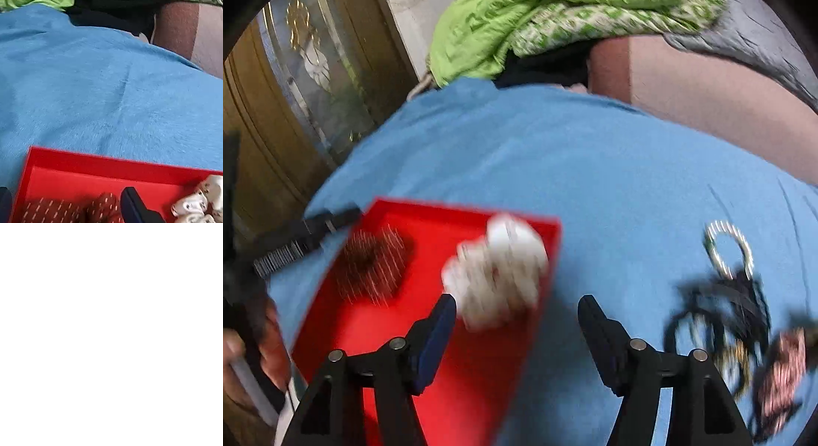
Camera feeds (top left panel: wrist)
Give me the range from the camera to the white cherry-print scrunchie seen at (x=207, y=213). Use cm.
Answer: 19.2 cm
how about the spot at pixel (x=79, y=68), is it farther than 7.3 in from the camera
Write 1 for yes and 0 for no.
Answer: 1
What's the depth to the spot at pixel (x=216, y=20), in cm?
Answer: 49.0 cm
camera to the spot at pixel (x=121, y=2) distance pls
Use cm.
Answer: 52.4 cm
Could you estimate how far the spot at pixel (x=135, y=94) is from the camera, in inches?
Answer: 13.7 in
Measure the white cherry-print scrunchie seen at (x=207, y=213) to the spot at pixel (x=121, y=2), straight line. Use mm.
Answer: 514 mm
